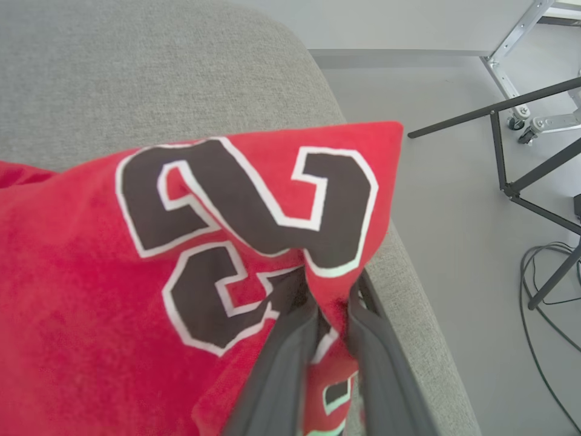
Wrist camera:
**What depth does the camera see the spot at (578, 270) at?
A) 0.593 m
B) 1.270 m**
A

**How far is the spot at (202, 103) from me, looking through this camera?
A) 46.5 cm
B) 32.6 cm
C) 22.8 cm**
C

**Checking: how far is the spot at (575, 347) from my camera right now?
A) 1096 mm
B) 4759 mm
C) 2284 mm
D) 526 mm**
D

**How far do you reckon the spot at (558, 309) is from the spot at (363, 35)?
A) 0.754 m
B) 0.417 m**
A

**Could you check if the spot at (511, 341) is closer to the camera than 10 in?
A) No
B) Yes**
A

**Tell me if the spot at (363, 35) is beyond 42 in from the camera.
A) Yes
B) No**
B

